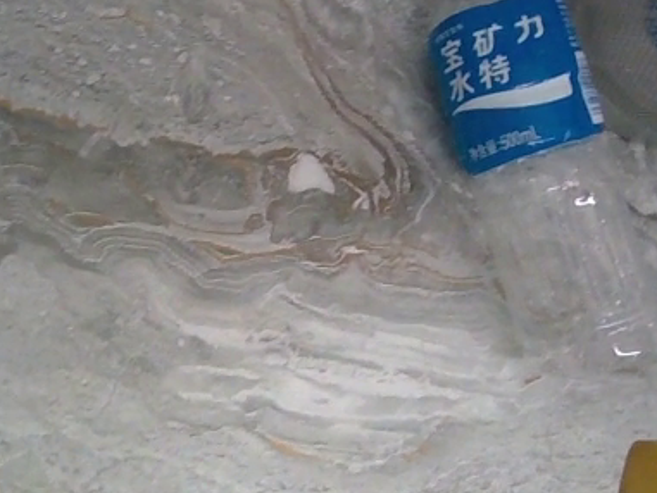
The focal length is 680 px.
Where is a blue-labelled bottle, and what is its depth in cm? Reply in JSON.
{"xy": [521, 106], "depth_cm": 27.8}
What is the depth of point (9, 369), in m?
0.23
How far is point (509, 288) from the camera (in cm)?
30.8
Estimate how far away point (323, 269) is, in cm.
28.7
